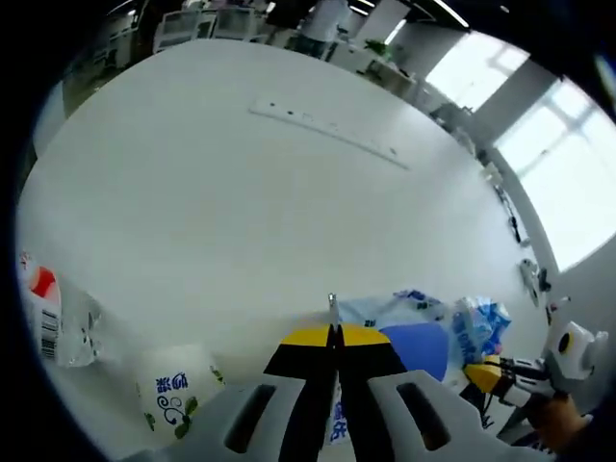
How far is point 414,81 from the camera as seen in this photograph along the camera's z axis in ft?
7.136

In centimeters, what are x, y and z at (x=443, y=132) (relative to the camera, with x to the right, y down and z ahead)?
(55.3, -50.4, 77.4)

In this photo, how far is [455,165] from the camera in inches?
21.77

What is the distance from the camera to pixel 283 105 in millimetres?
276

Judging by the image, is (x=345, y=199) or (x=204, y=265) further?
(x=345, y=199)

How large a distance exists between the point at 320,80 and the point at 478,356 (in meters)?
0.628

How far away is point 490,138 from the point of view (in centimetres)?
158.0

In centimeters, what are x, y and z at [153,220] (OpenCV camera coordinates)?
(-14.4, -1.4, 12.3)

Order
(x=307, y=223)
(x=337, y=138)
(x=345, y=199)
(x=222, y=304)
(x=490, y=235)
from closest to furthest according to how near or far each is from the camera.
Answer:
(x=222, y=304) < (x=307, y=223) < (x=345, y=199) < (x=337, y=138) < (x=490, y=235)

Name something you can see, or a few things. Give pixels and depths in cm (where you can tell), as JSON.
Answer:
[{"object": "wipes pack", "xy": [416, 344], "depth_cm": 14.5}, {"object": "white power strip", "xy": [327, 130], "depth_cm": 28.5}, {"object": "red label", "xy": [42, 282]}]

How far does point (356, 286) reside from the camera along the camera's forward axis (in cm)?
17.9

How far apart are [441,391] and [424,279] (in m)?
0.197

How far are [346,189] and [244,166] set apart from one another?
4.60 inches

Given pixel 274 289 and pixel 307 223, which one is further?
pixel 307 223

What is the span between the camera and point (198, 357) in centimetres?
9.9

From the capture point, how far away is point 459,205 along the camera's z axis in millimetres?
390

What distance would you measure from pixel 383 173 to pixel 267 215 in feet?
0.640

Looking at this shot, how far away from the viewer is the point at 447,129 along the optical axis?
5.288 feet
